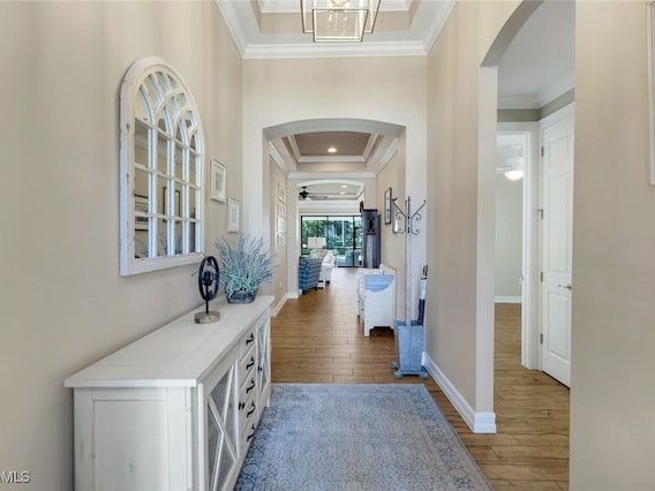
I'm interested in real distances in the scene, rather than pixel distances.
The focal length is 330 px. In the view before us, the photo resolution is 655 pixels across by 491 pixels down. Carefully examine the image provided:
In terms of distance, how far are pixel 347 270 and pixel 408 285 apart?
11248 mm

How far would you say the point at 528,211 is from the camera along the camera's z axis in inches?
132

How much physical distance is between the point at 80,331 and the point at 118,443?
1.37 feet

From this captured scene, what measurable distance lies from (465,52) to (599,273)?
197cm

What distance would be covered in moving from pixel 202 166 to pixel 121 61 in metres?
0.86

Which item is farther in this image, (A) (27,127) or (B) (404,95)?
(B) (404,95)

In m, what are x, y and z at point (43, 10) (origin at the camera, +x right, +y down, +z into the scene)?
(-0.91, -0.75, 1.02)

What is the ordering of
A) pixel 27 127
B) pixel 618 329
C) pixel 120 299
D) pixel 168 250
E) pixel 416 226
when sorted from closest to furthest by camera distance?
1. pixel 27 127
2. pixel 618 329
3. pixel 120 299
4. pixel 168 250
5. pixel 416 226

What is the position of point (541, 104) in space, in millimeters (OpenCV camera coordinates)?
(2130, -1410, 3308)

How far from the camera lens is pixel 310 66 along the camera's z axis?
11.1 ft

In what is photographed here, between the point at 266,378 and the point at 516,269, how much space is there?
20.2 ft

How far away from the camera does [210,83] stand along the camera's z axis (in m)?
2.48

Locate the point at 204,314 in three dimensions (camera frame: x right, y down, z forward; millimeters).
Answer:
(-706, 393, 1851)

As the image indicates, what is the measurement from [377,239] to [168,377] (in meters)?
6.10

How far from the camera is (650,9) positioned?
3.27 feet

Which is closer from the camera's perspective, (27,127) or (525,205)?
(27,127)

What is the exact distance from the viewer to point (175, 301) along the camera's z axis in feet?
6.25

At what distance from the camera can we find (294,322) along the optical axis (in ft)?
16.8

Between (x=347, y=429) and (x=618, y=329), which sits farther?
(x=347, y=429)

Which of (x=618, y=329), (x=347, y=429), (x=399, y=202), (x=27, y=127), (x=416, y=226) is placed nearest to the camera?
(x=27, y=127)

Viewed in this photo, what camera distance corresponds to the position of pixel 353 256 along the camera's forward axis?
16.2 meters

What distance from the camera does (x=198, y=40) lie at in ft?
7.42

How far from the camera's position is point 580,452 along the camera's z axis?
4.36 feet
